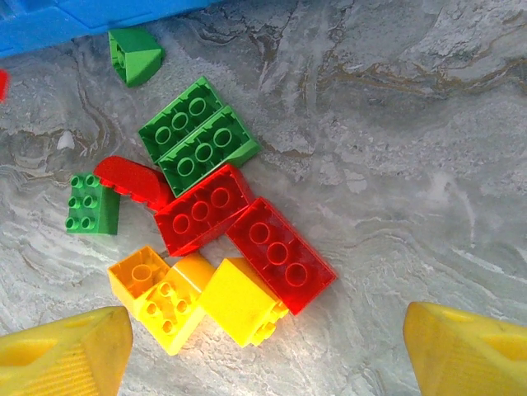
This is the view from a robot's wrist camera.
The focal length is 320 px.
Prompt: If the small green brick at pixel [92, 202] had to be moved to sit on the centre marker, should it go left or right?
Response: right

Prompt: To separate the yellow brick at pixel [236, 299] from the small green brick at pixel [92, 202] by inserting the gripper between them, on which side of the yellow brick at pixel [236, 299] does it enter in the image, right or left?
Response: left

Prompt: Which of the small green brick at pixel [92, 202] or the yellow brick at pixel [236, 299] sits with a smaller gap to the image's lower border?
Response: the yellow brick

